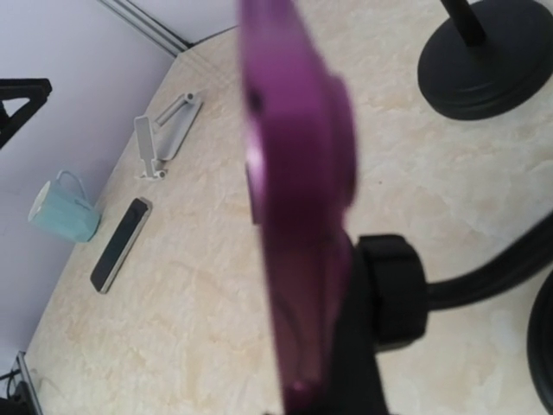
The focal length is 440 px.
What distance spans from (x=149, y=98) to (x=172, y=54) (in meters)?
0.117

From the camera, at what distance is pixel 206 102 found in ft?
2.157

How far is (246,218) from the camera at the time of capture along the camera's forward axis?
43.5cm

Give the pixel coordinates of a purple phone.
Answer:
[298, 216]

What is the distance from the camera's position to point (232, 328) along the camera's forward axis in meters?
0.373

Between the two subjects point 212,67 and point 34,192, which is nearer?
point 212,67

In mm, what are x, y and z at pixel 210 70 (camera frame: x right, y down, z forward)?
(-104, -231, 721)

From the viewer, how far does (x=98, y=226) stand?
76.3 centimetres

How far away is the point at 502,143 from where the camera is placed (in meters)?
0.265

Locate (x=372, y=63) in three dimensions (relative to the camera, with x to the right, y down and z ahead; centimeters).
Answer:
(9.6, -13.8, 40.4)

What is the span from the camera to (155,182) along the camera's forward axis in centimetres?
65.8

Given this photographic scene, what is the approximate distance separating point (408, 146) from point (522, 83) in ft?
0.314

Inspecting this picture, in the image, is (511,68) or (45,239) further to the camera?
(45,239)

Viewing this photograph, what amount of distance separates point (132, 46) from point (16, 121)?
2.054 feet

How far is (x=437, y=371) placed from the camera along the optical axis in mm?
230

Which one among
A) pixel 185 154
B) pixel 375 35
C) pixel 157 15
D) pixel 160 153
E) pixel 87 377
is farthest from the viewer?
pixel 157 15

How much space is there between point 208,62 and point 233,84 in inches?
6.13

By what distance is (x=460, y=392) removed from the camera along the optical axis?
215 millimetres
